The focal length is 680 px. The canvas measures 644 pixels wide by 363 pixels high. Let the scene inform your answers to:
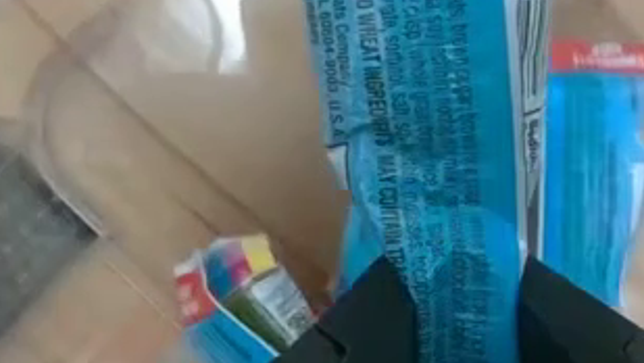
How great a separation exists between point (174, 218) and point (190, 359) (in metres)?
0.038

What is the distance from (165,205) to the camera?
0.181 m

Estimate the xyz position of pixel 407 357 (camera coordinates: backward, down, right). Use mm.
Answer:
(-75, 19, 10)

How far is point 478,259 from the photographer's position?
8.3 centimetres

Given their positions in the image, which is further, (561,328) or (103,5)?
(103,5)

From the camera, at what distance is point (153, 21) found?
178 millimetres

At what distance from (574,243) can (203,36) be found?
0.111 metres

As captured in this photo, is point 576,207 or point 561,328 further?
point 576,207

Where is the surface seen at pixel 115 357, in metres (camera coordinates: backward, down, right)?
(-0.183, 0.045, -0.053)

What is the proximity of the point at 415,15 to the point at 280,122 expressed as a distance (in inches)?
4.19

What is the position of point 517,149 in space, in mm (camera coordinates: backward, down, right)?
(-80, -4, 24)

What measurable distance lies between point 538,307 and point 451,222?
0.015m

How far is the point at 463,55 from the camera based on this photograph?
7.8 centimetres

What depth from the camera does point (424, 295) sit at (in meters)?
0.087

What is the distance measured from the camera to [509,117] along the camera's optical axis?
0.079 meters

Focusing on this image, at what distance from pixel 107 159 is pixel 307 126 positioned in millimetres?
52

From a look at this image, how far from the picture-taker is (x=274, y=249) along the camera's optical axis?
0.187 meters

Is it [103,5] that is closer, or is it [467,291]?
[467,291]

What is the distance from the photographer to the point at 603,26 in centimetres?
19.6

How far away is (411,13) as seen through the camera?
0.080 m
